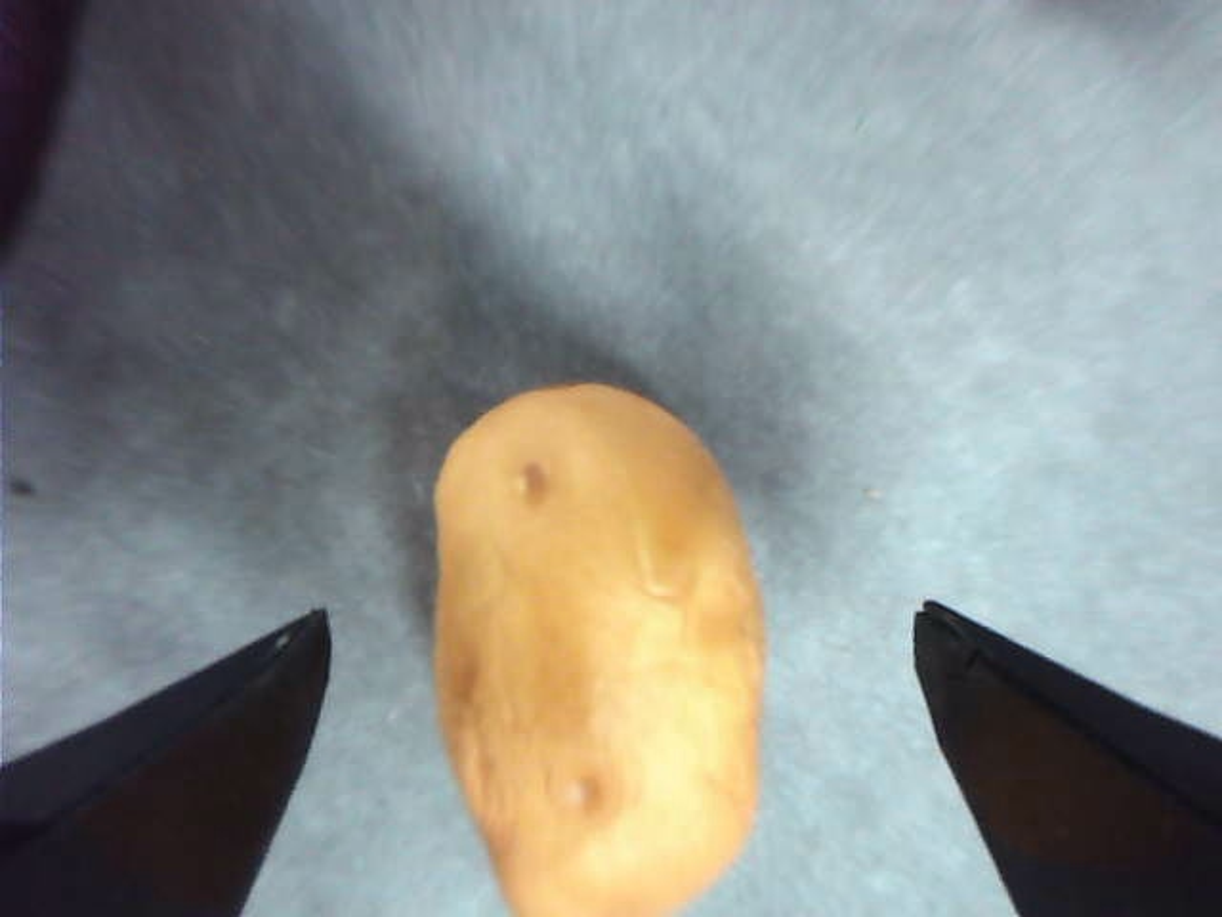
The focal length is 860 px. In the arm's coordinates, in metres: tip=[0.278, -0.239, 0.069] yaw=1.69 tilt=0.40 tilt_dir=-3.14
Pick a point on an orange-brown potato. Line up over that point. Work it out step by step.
Orange-brown potato: at (596, 640)
Where the gripper would land: (624, 634)
Gap right in the picture ≈ -0.004 m
Gap up in the picture ≈ -0.002 m
Picture right, in the arm's axes = (cos(yaw), sin(yaw)) = (cos(1.69), sin(1.69)) = (-0.119, 0.993)
Picture up, in the arm's axes = (-sin(yaw), cos(yaw)) = (-0.993, -0.119)
Move = gap right × picture right + gap up × picture up = -0.004 × (-0.119, 0.993) + (-0.002) × (-0.993, -0.119) = (0.002, -0.004) m
New position = tip + move = (0.278, -0.239) + (0.002, -0.004) = (0.280, -0.243) m
Length of the move = √(0.002² + (-0.004)²) = 0.004 m
Lined up before the move (within 0.02 m)? 0.004 < 0.02, so yes
